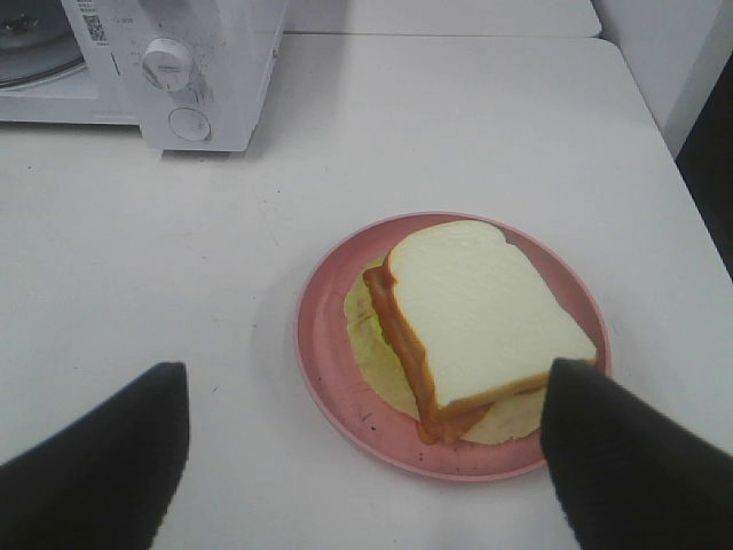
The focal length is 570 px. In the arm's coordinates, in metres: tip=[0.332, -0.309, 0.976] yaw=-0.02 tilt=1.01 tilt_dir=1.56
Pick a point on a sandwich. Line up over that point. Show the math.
Sandwich: at (481, 311)
Where the gripper would land: below the picture
Gap right in the picture: about 0.077 m
Gap up in the picture: about 0.144 m
Picture right, in the arm's axes = (cos(yaw), sin(yaw)) = (cos(-0.02), sin(-0.02)) = (1.000, -0.020)
Picture up, in the arm's axes = (-sin(yaw), cos(yaw)) = (0.020, 1.000)
Move = gap right * picture right + gap up * picture up = 0.077 * (1.000, -0.020) + 0.144 * (0.020, 1.000) = (0.080, 0.142) m
Target = tip + move = (0.332, -0.309) + (0.080, 0.142) = (0.412, -0.167) m
Distance to move = sqrt(0.080^2 + 0.142^2) = 0.163 m
Already lined up (within 0.02 m)? 0.163 >= 0.02, so no
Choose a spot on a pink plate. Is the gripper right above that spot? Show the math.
Pink plate: at (326, 345)
Where the gripper would land: below the picture
Gap right in the picture: about -0.024 m
Gap up in the picture: about 0.144 m
Picture right, in the arm's axes = (cos(yaw), sin(yaw)) = (cos(-0.02), sin(-0.02)) = (1.000, -0.020)
Picture up, in the arm's axes = (-sin(yaw), cos(yaw)) = (0.020, 1.000)
Move = gap right * picture right + gap up * picture up = -0.024 * (1.000, -0.020) + 0.144 * (0.020, 1.000) = (-0.021, 0.144) m
Target = tip + move = (0.332, -0.309) + (-0.021, 0.144) = (0.311, -0.165) m
Distance to move = sqrt((-0.021)^2 + 0.144^2) = 0.146 m
Lined up (within 0.02 m)? 0.146 >= 0.02, so no
